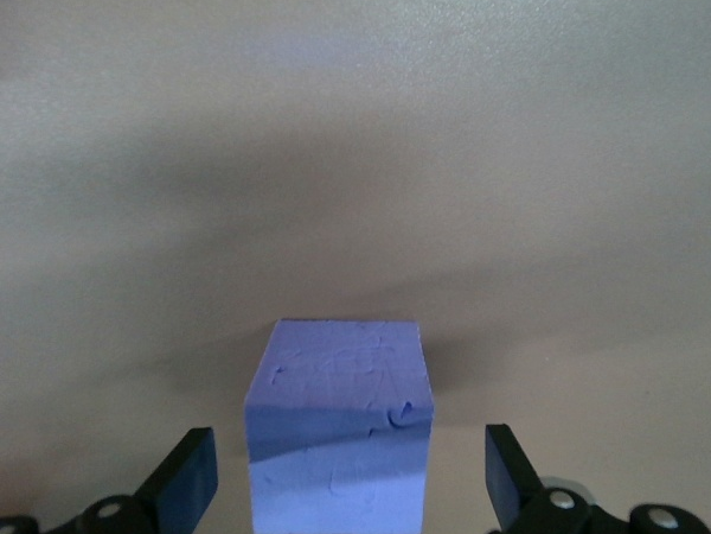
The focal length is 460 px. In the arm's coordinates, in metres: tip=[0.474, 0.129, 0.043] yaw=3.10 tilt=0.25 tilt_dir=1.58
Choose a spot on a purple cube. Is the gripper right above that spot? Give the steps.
Purple cube: at (338, 426)
Spot straight below the gripper: (351, 431)
Gap right in the picture ≈ -0.004 m
Gap up in the picture ≈ 0.015 m
Picture right, in the arm's axes = (cos(yaw), sin(yaw)) = (cos(3.10), sin(3.10)) = (-0.999, 0.042)
Picture up, in the arm's axes = (-sin(yaw), cos(yaw)) = (-0.042, -0.999)
Move = gap right × picture right + gap up × picture up = -0.004 × (-0.999, 0.042) + 0.015 × (-0.042, -0.999) = (0.003, -0.015) m
Target = tip + move = (0.474, 0.129) + (0.003, -0.015) = (0.477, 0.114) m
Distance to move = √(0.003² + (-0.015)²) = 0.015 m
Lined up (within 0.02 m)? 0.015 < 0.02, so yes
